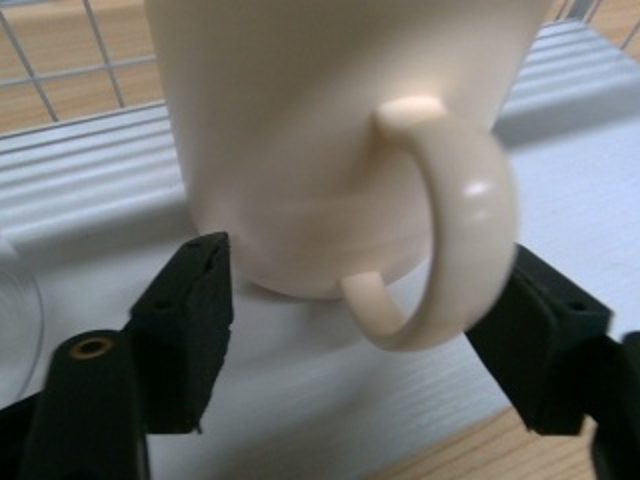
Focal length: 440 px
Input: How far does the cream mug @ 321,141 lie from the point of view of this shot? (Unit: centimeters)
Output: around 6.5 centimeters
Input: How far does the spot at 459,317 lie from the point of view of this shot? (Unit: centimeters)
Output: around 5.7 centimeters
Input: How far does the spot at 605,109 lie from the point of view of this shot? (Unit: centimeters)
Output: around 19.6 centimeters
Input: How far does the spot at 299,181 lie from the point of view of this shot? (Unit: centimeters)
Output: around 7.3 centimeters
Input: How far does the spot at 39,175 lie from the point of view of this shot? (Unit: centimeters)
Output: around 14.8 centimeters
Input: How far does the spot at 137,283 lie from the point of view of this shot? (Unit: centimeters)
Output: around 12.9 centimeters
